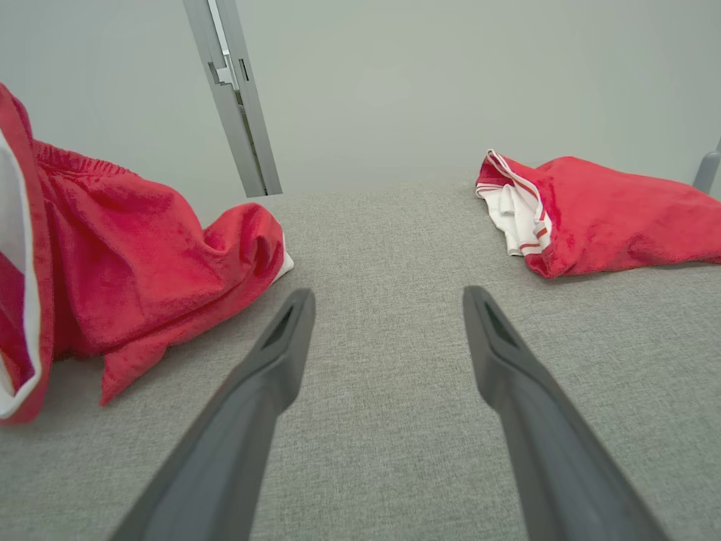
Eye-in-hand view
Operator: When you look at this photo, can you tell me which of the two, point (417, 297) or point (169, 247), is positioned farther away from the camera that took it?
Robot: point (417, 297)
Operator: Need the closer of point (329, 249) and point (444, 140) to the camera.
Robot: point (329, 249)
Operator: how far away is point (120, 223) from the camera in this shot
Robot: 22.3 cm
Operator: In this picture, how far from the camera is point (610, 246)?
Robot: 25.8 cm
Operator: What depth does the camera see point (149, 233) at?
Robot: 22.5 cm
